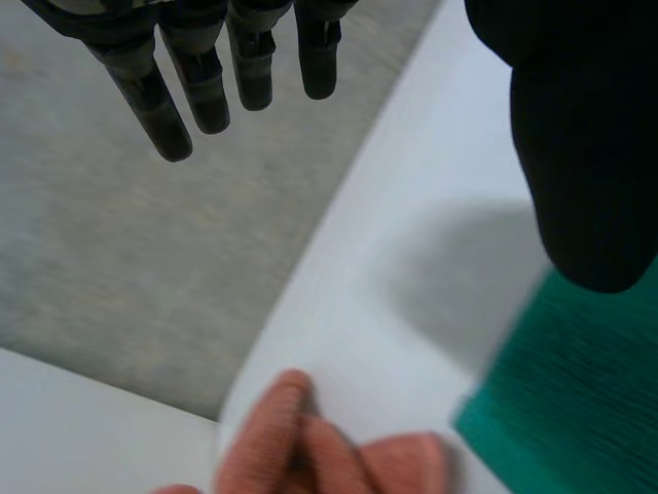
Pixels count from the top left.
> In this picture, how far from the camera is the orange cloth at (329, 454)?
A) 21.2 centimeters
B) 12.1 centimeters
A) 21.2 centimeters
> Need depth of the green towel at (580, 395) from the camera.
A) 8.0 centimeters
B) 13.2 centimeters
B) 13.2 centimeters
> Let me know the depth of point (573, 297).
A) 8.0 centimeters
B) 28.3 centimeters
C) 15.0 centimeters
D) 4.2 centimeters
C) 15.0 centimeters
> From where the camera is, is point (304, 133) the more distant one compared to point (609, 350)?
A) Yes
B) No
A) Yes
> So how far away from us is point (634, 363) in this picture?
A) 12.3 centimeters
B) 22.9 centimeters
A) 12.3 centimeters
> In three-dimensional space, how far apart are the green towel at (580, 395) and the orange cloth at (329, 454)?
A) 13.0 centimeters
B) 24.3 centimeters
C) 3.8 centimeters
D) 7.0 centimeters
A) 13.0 centimeters
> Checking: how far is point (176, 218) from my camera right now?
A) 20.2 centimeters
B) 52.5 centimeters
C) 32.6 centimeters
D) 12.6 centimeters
B) 52.5 centimeters
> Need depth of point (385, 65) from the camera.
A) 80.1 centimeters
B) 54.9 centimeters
B) 54.9 centimeters
